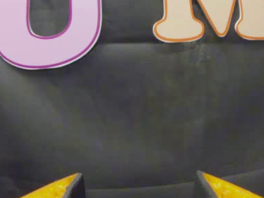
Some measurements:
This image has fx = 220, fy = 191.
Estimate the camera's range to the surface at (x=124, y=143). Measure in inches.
The camera is 18.8 in from the surface at (x=124, y=143).
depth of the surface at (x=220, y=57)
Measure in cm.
46.9 cm or so.
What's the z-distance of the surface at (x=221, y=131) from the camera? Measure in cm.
Roughly 49.4 cm from the viewpoint.
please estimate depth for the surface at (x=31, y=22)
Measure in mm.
The depth is 423 mm.
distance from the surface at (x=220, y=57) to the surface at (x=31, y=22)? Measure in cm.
42.7 cm
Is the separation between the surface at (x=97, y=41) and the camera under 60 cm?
yes
